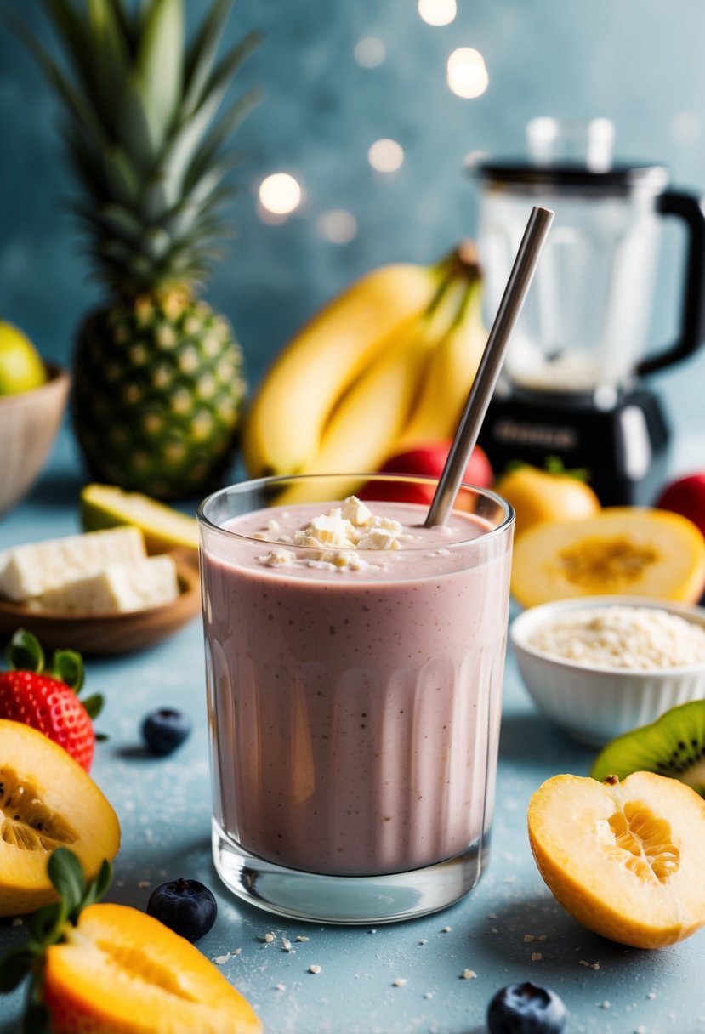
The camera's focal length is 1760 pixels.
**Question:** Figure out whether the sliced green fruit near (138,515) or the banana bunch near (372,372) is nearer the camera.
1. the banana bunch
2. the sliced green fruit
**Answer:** 2.

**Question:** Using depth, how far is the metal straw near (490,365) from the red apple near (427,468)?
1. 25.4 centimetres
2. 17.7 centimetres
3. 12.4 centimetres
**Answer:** 1.

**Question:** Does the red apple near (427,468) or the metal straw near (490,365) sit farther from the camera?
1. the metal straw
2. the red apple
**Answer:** 2.

